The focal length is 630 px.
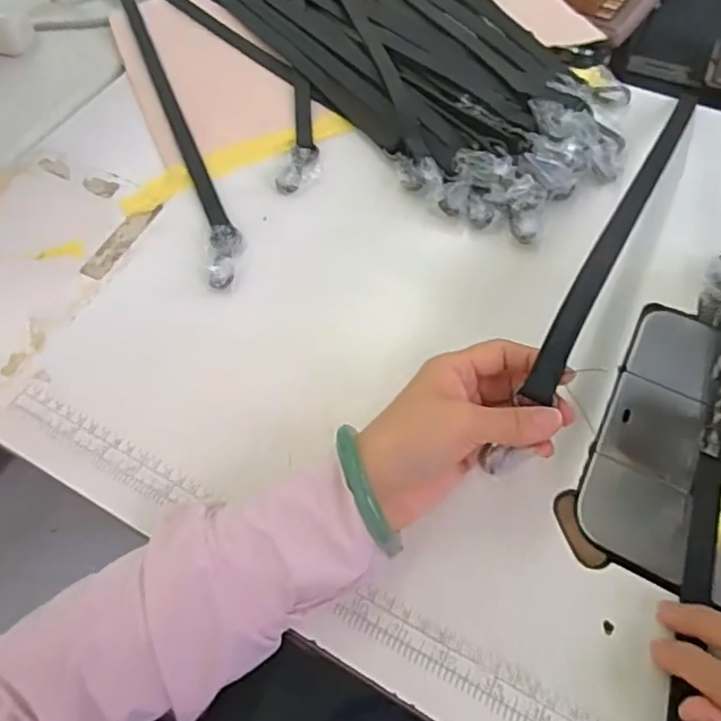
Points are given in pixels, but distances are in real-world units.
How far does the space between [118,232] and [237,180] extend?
0.334 ft

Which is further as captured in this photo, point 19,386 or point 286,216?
point 286,216

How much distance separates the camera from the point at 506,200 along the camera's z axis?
0.463 m

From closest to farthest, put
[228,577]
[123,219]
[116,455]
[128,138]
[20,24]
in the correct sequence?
1. [228,577]
2. [116,455]
3. [123,219]
4. [128,138]
5. [20,24]

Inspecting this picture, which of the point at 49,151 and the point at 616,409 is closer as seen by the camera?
the point at 616,409

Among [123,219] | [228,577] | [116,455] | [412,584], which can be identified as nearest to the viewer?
[228,577]

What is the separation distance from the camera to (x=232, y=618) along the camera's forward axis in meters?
0.303

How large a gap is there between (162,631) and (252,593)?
44 millimetres

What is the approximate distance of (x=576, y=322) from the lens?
0.336 meters

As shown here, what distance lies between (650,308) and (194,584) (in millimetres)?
341

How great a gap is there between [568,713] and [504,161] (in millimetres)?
347

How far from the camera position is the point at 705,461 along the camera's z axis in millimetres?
381

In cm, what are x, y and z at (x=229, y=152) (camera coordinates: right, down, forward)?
(-11.2, -17.8, 51.8)

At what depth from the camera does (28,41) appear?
619mm

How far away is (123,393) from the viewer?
0.412 meters

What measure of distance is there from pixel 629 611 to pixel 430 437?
0.143 metres

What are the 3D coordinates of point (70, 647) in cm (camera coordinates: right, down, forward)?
(-12.9, 12.7, 29.2)

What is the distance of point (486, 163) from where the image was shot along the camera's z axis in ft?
1.525

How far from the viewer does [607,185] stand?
19.00 inches

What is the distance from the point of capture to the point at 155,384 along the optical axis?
41.6 centimetres

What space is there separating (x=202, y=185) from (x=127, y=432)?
0.213 m

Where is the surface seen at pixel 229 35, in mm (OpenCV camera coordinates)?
(-130, -322, 592)
